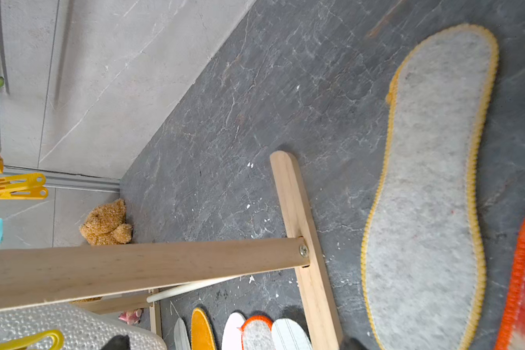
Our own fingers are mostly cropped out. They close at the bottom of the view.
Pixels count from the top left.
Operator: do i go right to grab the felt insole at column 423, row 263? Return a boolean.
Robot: True
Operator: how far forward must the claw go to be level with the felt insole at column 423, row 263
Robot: Approx. 3.5 inches
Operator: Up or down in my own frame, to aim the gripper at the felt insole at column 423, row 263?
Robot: Down
